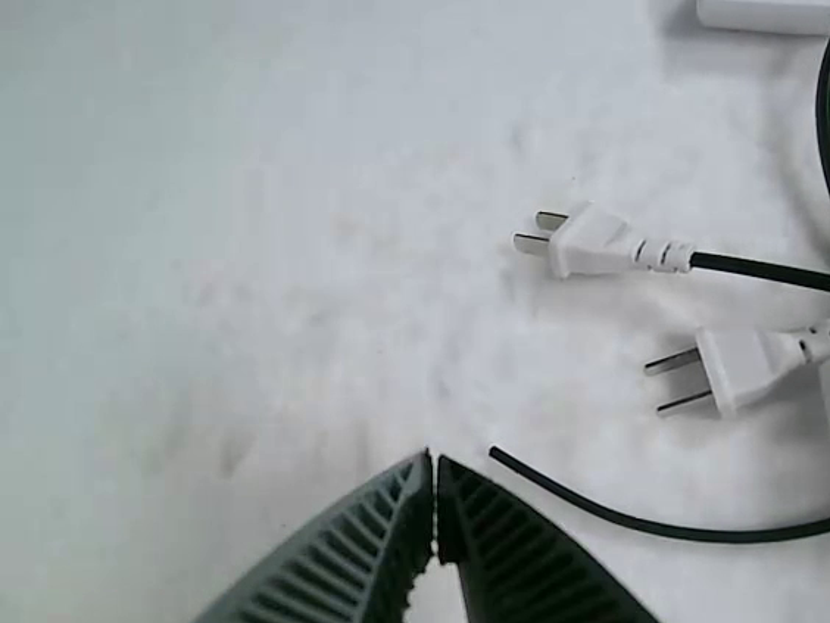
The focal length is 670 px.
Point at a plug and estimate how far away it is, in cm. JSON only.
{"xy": [590, 242], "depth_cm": 16.9}
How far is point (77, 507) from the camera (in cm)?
19.2
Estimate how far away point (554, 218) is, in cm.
18.0
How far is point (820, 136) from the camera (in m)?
0.175
